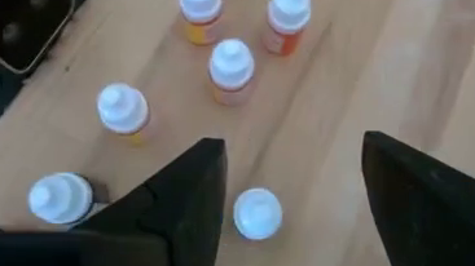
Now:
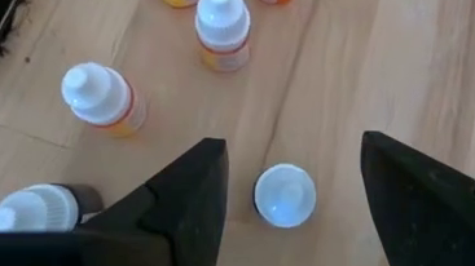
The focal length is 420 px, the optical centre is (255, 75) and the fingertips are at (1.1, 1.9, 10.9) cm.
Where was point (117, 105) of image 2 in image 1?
[136, 120]
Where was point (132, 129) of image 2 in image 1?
[144, 141]
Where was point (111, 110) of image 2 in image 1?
[132, 123]
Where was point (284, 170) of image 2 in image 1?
[258, 193]
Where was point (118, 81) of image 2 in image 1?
[141, 102]
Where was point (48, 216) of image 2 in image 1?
[71, 200]
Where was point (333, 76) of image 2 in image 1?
[316, 122]
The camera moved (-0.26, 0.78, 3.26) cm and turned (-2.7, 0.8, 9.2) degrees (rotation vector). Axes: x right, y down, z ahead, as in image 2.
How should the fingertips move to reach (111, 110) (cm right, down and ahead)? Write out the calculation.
In image 1: (132, 123)
Lens distortion: small
Corrected for the turn = (132, 123) rotated by (2.7, -0.8, -9.2) degrees = (134, 123)
Disparity in x = 134 - 111 = 23 px
Pixels from centre = 134 - 255 = -121 px
Depth = (focal length · move right - pixels from centre · move ahead) / disparity = (420 · (-0.26) - (-121) · 3.26) / 23 = (-109.2 - (-394.46)) / 23 = 285.26 / 23 = 12.4 cm
Right of the camera = (x - centre x) · depth / focal length = (111 - 255) · 12.4 / 420 = -4.3 cm
Down from the camera = (y - centre y) · depth / focal length = (110 - 75) · 12.4 / 420 = 1.0 cm
From the fingertips = (right, down, depth) - fingertips = (-4.3, 1.0, 12.4) - (1.1, 1.9, 10.9) = (-5.4, -0.9, 1.5) cm
Would the fingertips close on that exact spot? no
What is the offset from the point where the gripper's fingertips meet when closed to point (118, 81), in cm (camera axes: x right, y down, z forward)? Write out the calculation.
In image 1: (141, 102)
Lens distortion: small
Corrected for the turn = (141, 102) rotated by (2.7, -0.8, -9.2) degrees = (139, 101)
Disparity in x = 139 - 118 = 21 px
Pixels from centre = 139 - 255 = -116 px
Depth = (focal length · move right - pixels from centre · move ahead) / disparity = (420 · (-0.26) - (-116) · 3.26) / 21 = (-109.2 - (-378.16)) / 21 = 268.96 / 21 = 12.8 cm
Right of the camera = (x - centre x) · depth / focal length = (118 - 255) · 12.8 / 420 = -4.2 cm
Down from the camera = (y - centre y) · depth / focal length = (81 - 75) · 12.8 / 420 = 0.2 cm
From the fingertips = (right, down, depth) - fingertips = (-4.2, 0.2, 12.8) - (1.1, 1.9, 10.9) = (-5.3, -1.7, 1.9) cm
Would the fingertips close on that exact spot? no
